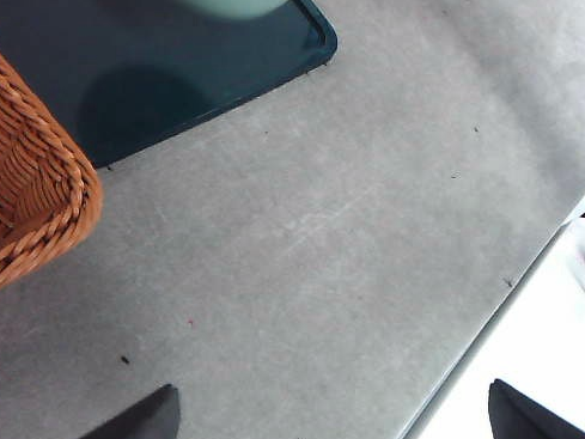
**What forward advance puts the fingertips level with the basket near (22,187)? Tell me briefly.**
The along-axis distance from the fingertips to the basket near (22,187) works out to 17.8 cm.

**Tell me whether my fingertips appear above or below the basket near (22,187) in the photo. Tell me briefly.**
In the photo, the fingertips are below the basket near (22,187).

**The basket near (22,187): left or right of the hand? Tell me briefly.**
Aligning the TCP with the basket near (22,187) requires a shift to the left.

